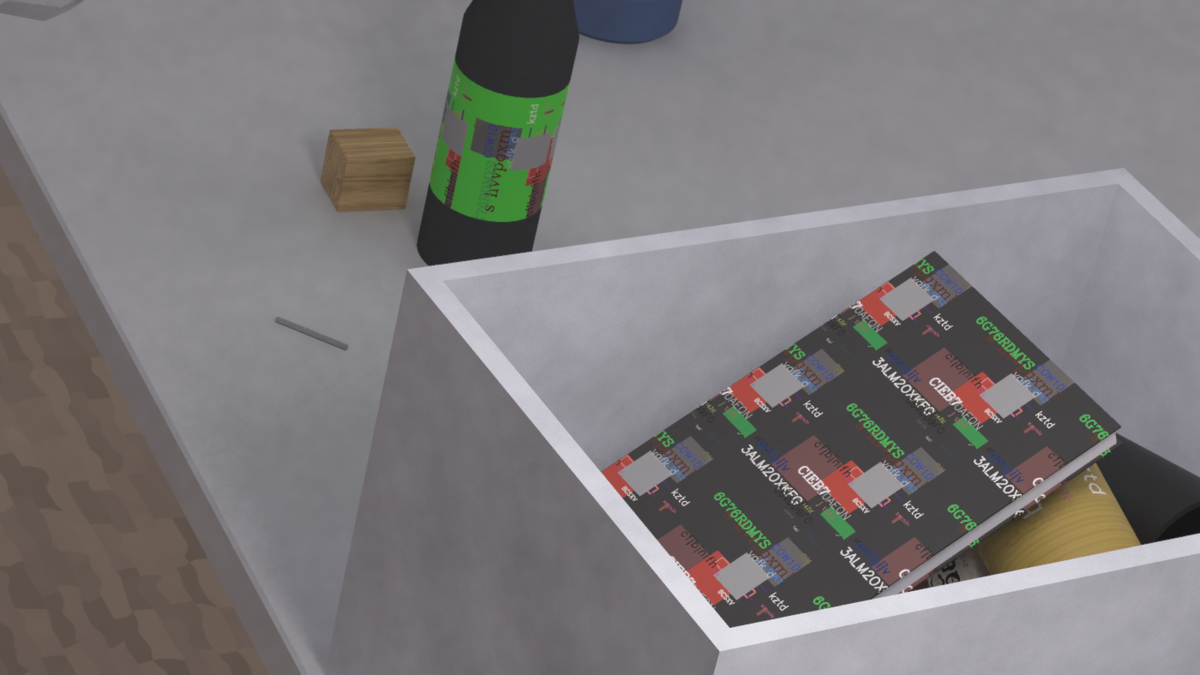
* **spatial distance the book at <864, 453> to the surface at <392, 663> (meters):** 0.24
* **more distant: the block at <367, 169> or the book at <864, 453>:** block
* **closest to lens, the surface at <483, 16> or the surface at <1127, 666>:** surface at <1127, 666>
